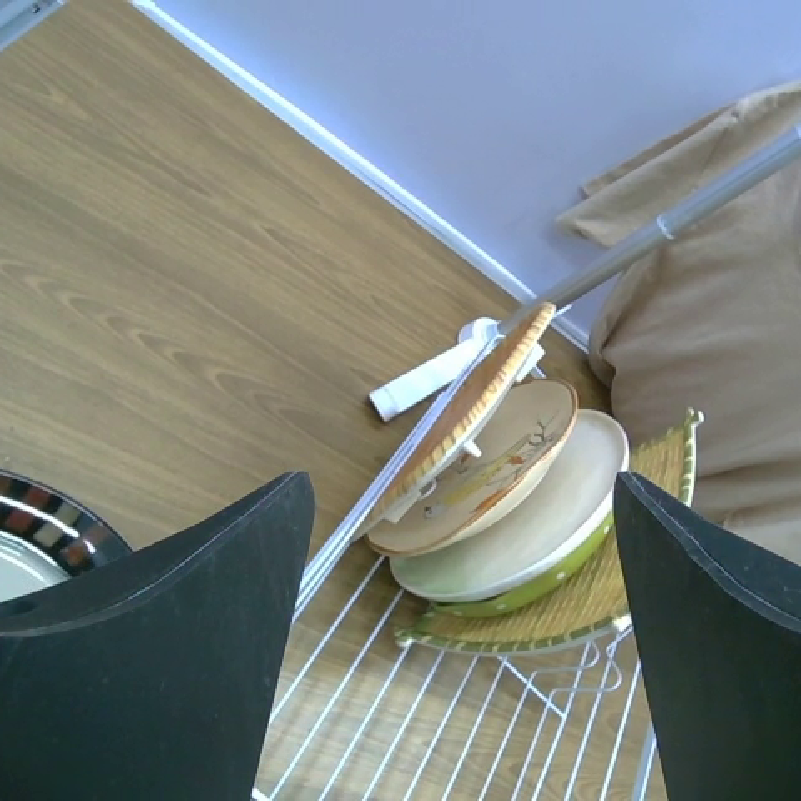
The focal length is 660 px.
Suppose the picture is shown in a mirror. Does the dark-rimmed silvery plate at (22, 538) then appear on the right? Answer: yes
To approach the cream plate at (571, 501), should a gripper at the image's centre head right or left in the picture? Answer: right
